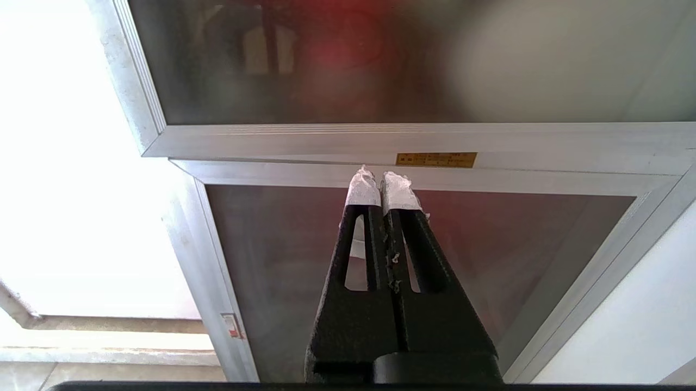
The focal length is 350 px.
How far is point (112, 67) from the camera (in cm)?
32.7
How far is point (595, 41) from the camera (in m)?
0.32
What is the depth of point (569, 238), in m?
0.47
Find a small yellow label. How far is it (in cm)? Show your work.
Location: (460, 159)
Edges: (396, 160), (474, 160)
Apparent size = 474 − 396 = 78 px
Actual size ≈ 8.6 cm
Distance = focal length × actual size / apparent size = 350 × 8.6 / 78 = 38.6 cm
